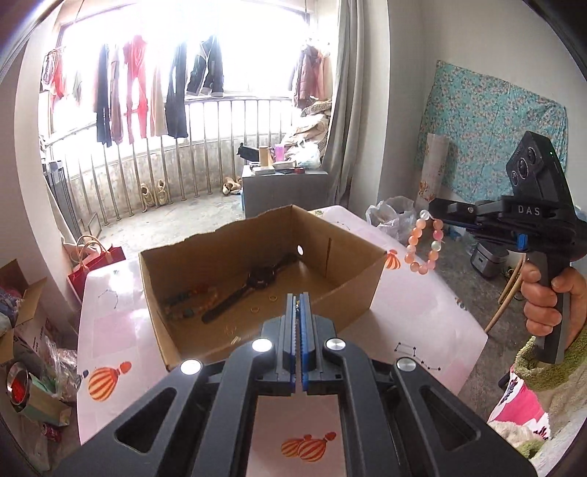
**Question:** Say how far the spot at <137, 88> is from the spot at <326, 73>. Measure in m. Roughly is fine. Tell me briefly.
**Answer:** The distance is about 1.75 meters.

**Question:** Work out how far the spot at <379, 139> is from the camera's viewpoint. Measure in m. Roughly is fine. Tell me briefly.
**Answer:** It's about 1.44 meters away.

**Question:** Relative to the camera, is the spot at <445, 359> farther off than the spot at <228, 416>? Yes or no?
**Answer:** Yes.

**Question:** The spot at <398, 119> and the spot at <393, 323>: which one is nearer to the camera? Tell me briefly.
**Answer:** The spot at <393, 323> is closest.

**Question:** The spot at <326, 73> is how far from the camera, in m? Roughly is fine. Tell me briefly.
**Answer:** 1.73 meters, roughly.

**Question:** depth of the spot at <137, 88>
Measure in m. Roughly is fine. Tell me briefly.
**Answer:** About 1.19 meters.

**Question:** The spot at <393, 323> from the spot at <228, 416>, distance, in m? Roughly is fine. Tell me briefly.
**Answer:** approx 0.34 meters

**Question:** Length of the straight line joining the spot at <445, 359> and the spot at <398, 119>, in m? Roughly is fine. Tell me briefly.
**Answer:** Around 1.69 meters, point to point.

